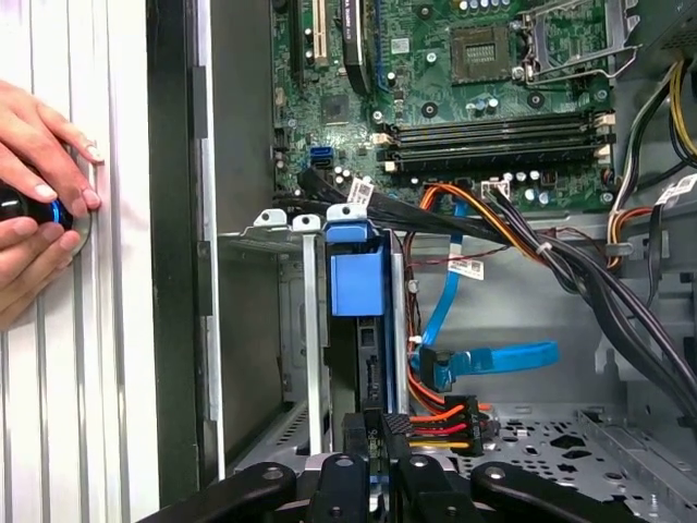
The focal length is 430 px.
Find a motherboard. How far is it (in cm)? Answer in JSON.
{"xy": [403, 95], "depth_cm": 32.3}
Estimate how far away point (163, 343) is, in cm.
18.0
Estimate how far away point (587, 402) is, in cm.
31.5
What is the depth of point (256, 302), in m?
0.289
